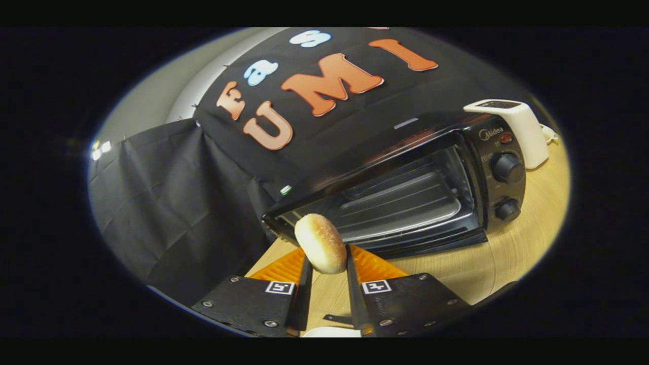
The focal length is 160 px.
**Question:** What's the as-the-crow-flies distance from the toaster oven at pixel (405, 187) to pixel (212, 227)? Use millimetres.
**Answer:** approximately 1080 millimetres

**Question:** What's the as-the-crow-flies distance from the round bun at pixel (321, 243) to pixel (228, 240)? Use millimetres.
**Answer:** approximately 1071 millimetres

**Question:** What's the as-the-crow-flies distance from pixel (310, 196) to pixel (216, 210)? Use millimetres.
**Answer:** approximately 998 millimetres

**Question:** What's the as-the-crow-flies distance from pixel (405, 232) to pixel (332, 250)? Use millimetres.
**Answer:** approximately 135 millimetres

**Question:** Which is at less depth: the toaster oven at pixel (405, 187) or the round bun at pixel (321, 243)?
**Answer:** the round bun

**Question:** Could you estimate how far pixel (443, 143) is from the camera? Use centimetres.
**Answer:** approximately 11 centimetres

